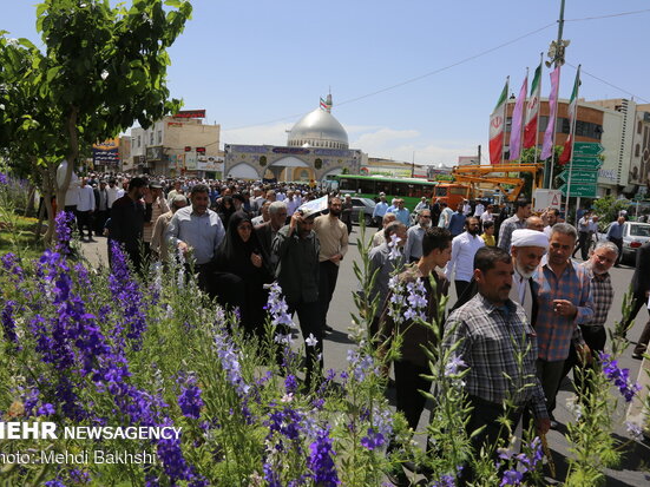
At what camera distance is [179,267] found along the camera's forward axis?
5.28m

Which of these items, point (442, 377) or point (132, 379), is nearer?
point (442, 377)

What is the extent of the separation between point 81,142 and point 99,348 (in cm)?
1103

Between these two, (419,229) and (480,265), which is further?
(419,229)

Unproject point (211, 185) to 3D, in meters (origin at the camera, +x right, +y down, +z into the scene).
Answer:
(-6.93, -3.54, 37.65)

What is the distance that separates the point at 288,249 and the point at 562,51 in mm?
18147

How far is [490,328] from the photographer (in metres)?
3.18

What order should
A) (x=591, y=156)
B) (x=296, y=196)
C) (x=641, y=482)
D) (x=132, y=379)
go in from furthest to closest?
(x=296, y=196), (x=591, y=156), (x=641, y=482), (x=132, y=379)

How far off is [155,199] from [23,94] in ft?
11.3

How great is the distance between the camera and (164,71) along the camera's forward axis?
661 centimetres

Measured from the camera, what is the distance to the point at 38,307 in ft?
11.7

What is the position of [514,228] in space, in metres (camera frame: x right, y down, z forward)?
(3.19, -0.26, 10.30)

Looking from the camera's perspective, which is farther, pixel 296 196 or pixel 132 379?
pixel 296 196

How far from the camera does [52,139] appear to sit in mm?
7056

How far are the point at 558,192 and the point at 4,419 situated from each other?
18.3 m

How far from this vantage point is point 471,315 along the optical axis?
3271 mm

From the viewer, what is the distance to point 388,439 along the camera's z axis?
2.31 metres

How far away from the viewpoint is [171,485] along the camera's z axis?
1928 millimetres

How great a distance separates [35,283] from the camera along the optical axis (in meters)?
3.84

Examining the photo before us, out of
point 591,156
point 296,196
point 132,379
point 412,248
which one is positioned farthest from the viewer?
point 296,196

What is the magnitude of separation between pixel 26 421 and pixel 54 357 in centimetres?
31

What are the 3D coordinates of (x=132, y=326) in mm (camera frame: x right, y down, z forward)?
(-1162, 499, 3716)

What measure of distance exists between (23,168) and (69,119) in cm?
1053
